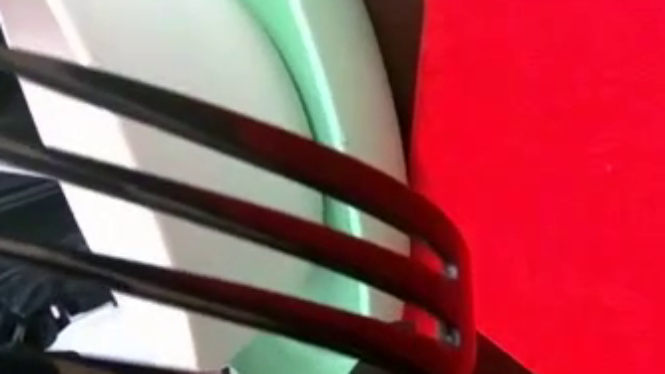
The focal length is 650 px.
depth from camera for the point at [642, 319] 0.126 m.
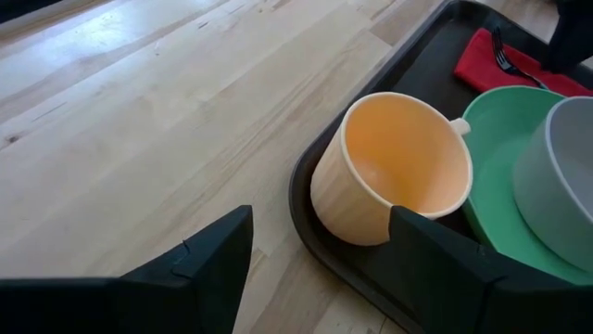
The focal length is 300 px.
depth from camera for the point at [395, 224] 0.103 m.
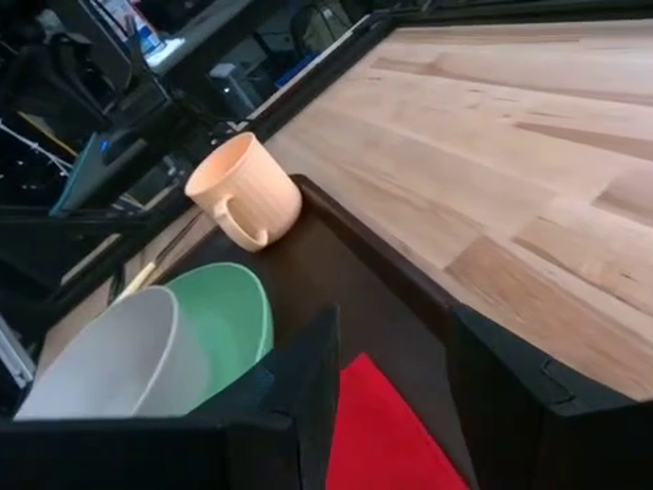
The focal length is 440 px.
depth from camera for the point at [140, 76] 0.579 m.
